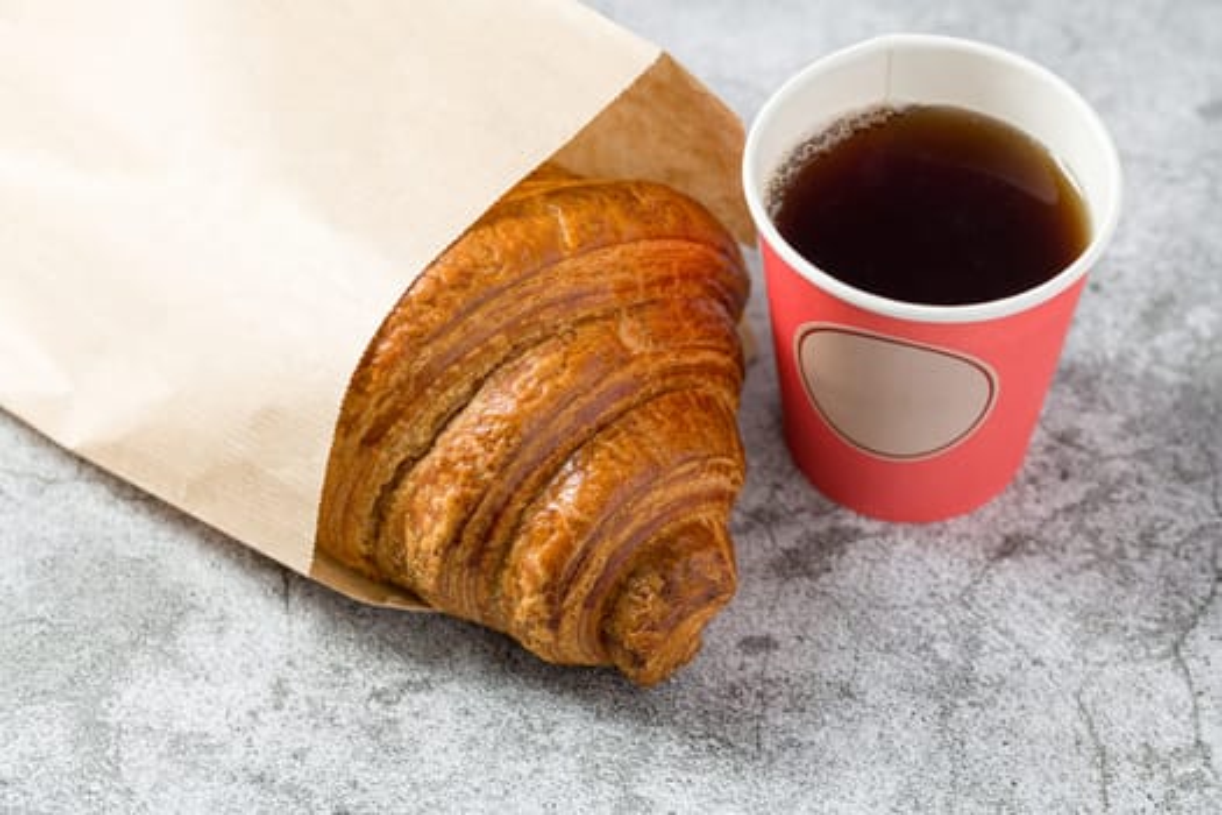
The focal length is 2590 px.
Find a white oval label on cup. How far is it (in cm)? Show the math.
Pixel: (892, 390)
Edge pixels: (799, 364), (985, 415)
Span in the image = √((985 - 799)² + (415 - 364)²) = 193 px
True span ≈ 4.2 cm
Depth = focal length · true span / span in the image = 2590 · 4.2 / 193 = 56.4 cm
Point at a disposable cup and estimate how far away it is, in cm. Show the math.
Pixel: (920, 357)
Edge pixels: (897, 520), (948, 40)
Span in the image = √((948 - 897)² + (520 - 40)²) = 483 px
True span ≈ 10.7 cm
Depth = focal length · true span / span in the image = 2590 · 10.7 / 483 = 57.4 cm
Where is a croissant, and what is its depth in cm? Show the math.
Pixel: (557, 424)
Edge pixels: (510, 634), (608, 182)
Span in the image = √((608 - 510)² + (634 - 182)²) = 463 px
True span ≈ 9.8 cm
Depth = focal length · true span / span in the image = 2590 · 9.8 / 463 = 54.8 cm
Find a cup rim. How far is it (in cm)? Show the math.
Pixel: (925, 308)
Edge pixels: (743, 159), (1116, 220)
Span in the image = √((1116 - 743)² + (220 - 159)²) = 378 px
True span ≈ 7.9 cm
Depth = focal length · true span / span in the image = 2590 · 7.9 / 378 = 54.1 cm
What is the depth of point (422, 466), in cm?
55.0
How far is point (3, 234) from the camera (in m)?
0.594
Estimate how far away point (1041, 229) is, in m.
0.566
